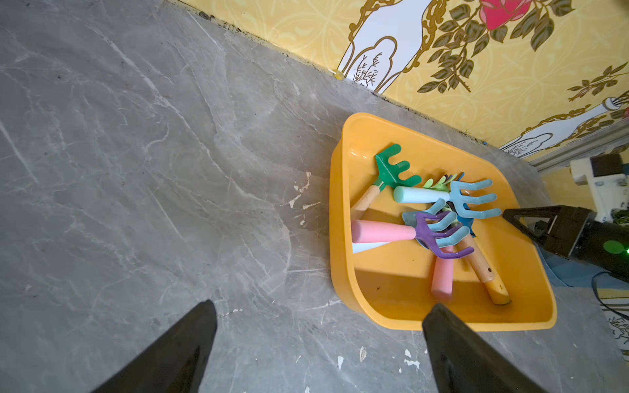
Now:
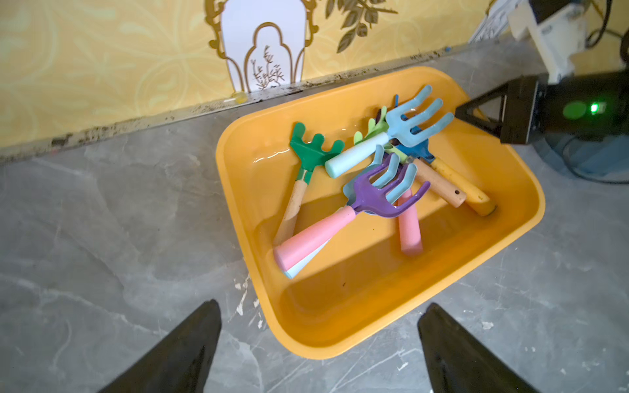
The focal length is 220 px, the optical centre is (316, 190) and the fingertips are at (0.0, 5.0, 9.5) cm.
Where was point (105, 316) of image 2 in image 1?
[196, 141]
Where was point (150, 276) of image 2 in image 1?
[237, 139]
